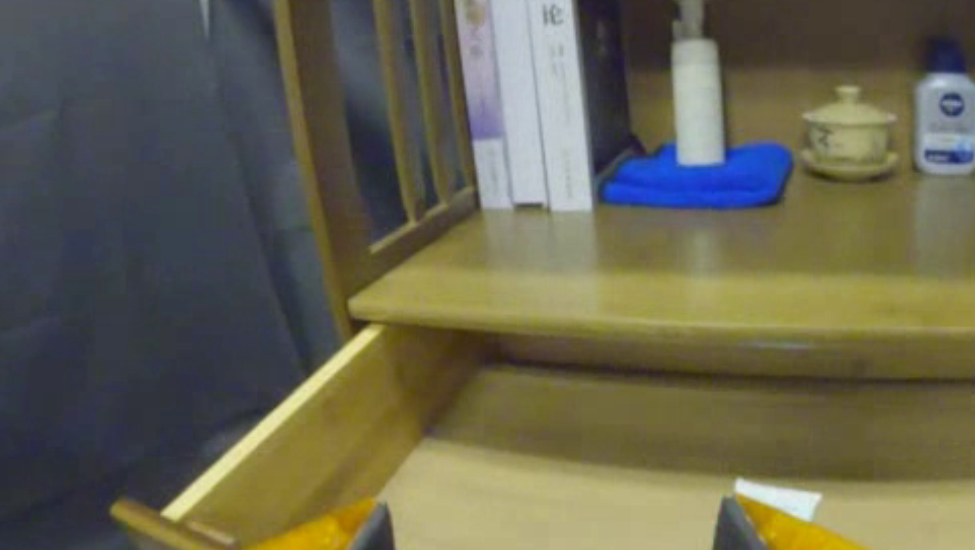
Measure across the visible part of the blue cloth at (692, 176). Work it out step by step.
Physical size ~ 14.2 cm
Opposite edges: (608, 178), (787, 174)
Apparent size = sqrt((787 - 608)**2 + (178 - 174)**2) = 179 px
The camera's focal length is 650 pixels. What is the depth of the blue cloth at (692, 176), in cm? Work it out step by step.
Distance from the camera = focal length * physical size / apparent size = 650 * 14.2 / 179 = 51.6 cm
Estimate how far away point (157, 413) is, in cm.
93.1
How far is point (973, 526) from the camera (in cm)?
26.5
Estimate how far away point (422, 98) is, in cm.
45.2
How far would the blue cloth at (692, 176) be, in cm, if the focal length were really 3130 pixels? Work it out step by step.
Distance from the camera = focal length * physical size / apparent size = 3130 * 14.2 / 179 = 248.3 cm
